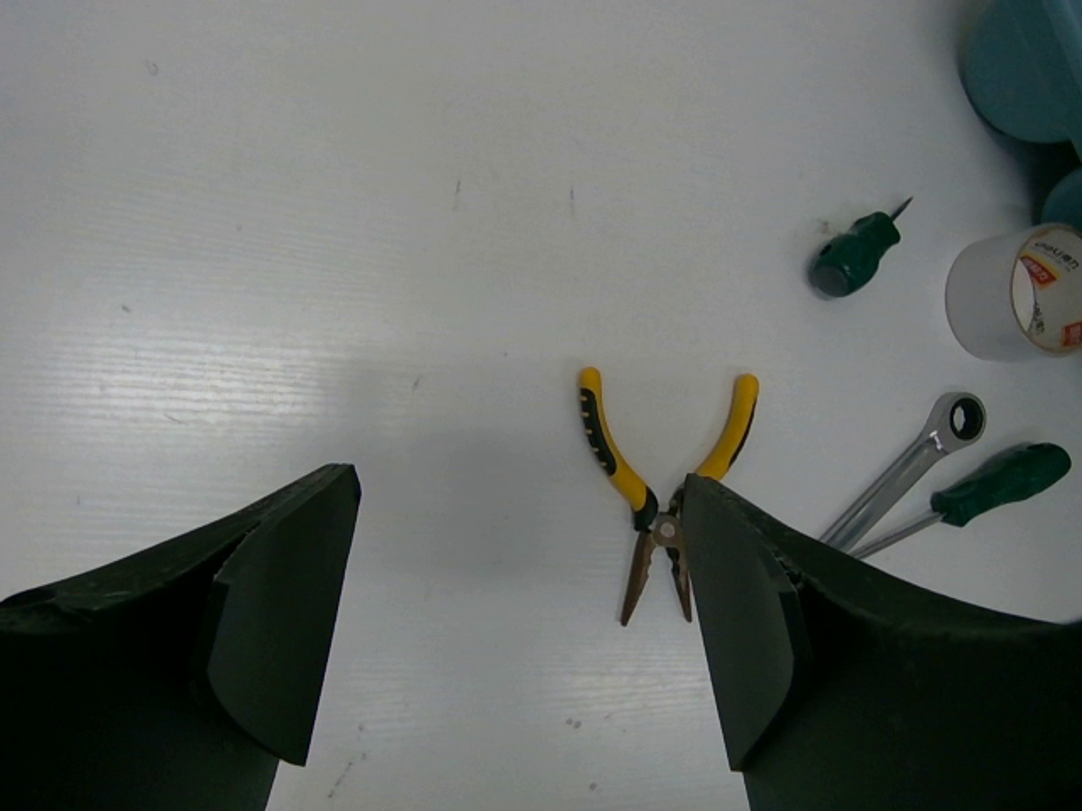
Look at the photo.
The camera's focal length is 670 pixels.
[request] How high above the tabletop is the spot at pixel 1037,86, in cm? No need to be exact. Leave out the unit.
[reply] 5
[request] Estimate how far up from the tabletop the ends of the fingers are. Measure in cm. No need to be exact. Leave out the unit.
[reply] 21
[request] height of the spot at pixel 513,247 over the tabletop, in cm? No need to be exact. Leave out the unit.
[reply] 0
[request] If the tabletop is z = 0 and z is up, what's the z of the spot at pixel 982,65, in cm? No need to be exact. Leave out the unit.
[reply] 2
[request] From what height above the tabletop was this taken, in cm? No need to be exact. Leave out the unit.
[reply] 35
